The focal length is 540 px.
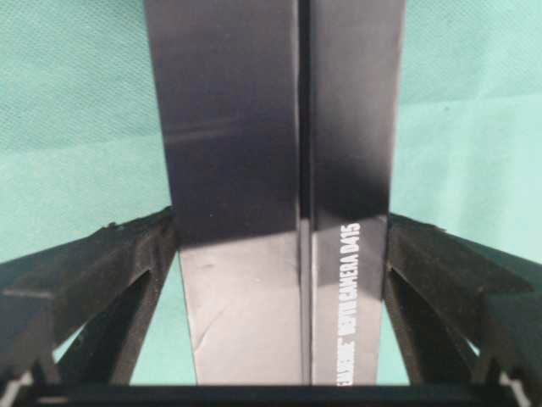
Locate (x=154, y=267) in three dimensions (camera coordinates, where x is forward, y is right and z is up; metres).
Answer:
(0.144, -0.029, -0.018)

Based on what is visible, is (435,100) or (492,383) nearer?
(492,383)

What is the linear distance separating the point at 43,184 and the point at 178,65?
0.397 feet

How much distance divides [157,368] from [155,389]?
20.2cm

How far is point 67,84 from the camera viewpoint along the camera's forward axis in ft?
0.643

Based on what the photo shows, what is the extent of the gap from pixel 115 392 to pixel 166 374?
201mm

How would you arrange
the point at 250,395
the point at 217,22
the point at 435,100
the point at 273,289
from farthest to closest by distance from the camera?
the point at 435,100, the point at 273,289, the point at 217,22, the point at 250,395

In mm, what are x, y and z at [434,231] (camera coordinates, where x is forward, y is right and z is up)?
(133, 42, -8)

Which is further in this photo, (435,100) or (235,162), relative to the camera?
(435,100)

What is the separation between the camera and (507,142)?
9.44 inches

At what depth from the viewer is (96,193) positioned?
219 mm

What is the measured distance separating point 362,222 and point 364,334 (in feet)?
0.118

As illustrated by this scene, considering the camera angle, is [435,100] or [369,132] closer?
[369,132]

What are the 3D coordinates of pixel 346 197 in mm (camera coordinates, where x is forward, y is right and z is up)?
(132, 20, 1)

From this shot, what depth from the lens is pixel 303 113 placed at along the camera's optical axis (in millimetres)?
123

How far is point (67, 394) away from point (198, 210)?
5.2cm

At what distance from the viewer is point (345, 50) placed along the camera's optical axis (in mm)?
118

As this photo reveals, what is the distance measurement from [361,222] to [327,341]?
3.7 centimetres

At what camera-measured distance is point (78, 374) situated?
4.75 inches

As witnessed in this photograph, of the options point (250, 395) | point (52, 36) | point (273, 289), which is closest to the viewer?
point (250, 395)

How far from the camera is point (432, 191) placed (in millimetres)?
246

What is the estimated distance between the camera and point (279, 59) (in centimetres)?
11.7

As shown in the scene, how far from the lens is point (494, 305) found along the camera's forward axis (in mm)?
90
